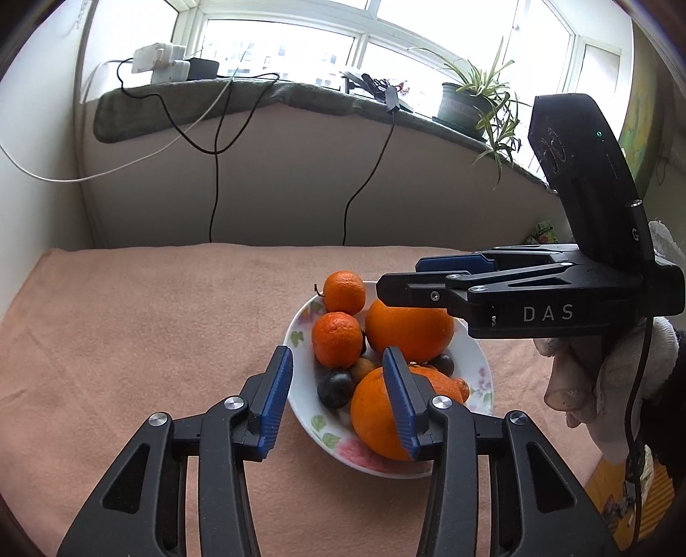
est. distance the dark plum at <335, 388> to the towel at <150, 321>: 6.7 inches
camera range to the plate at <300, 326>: 7.8 inches
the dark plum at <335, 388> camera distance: 6.4 inches
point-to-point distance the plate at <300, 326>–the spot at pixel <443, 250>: 12.0 inches
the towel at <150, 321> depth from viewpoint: 7.5 inches
